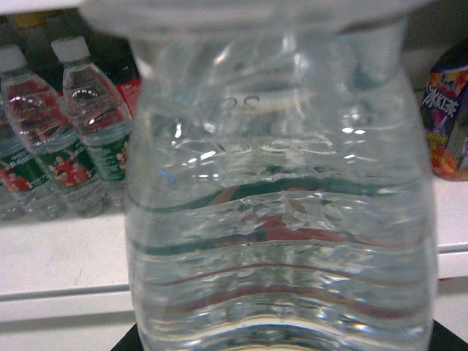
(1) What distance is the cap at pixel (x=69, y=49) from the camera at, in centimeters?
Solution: approx. 29.5 cm
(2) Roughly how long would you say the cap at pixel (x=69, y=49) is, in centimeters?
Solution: approx. 3.4 cm
